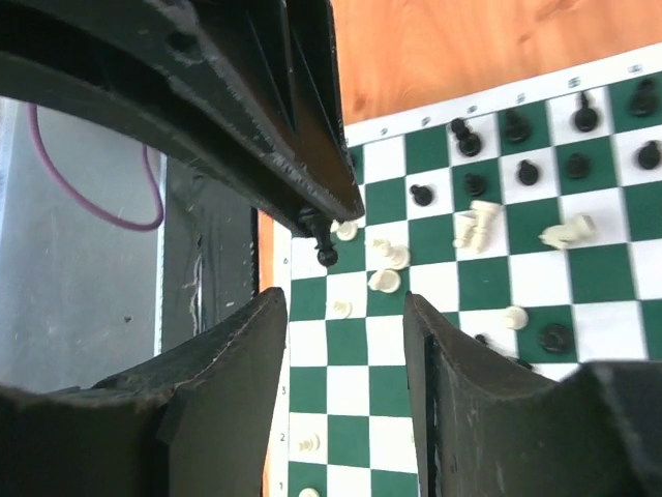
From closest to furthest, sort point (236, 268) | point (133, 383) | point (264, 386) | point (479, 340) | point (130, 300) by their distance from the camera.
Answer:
point (133, 383), point (264, 386), point (479, 340), point (236, 268), point (130, 300)

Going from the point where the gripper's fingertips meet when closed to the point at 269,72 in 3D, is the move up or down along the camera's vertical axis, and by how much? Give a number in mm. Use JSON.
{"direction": "up", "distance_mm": 73}

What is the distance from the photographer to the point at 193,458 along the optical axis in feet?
0.225

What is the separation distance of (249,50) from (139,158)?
0.449 metres

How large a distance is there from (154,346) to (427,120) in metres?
0.345

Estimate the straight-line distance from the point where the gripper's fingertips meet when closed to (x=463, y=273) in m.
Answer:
0.191

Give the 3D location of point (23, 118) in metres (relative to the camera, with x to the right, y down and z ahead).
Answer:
(-0.471, -0.200, 0.708)

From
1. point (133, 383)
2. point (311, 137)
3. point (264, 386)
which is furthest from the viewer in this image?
point (311, 137)

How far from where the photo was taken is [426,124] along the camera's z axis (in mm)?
354

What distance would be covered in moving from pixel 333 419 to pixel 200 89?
0.289 metres

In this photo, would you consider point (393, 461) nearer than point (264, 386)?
No

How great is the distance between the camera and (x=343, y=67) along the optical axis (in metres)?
0.411

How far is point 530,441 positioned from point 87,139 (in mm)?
674

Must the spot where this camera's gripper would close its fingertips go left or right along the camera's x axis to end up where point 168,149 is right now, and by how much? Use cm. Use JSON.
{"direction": "left", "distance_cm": 5.7}

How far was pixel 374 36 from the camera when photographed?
40.0 centimetres

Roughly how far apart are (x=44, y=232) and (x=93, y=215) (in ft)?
0.334

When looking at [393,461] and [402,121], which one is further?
[402,121]

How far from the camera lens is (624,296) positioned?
26.2cm

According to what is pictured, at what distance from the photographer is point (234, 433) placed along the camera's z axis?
0.292 feet

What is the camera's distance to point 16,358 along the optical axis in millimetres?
587

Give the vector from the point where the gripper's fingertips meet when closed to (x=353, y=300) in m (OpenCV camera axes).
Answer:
(0.014, 0.025, 0.208)

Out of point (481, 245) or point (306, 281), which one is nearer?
point (481, 245)

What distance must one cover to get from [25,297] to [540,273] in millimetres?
628

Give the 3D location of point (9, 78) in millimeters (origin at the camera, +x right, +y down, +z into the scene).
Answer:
(-81, -43, 117)

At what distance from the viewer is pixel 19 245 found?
641 millimetres

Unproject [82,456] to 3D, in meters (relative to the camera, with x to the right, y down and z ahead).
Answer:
(-0.026, 0.022, 0.048)

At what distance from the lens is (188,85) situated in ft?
0.399
